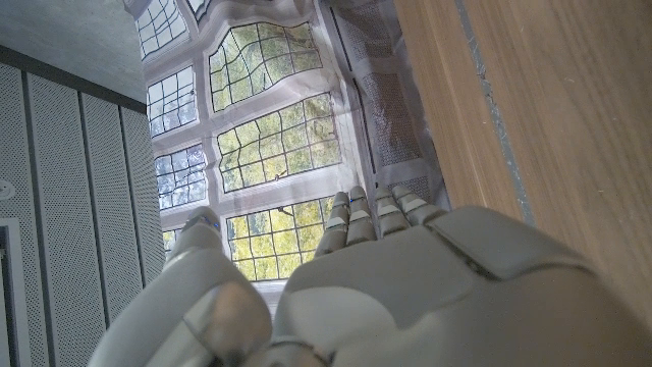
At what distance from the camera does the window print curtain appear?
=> approximately 590 millimetres
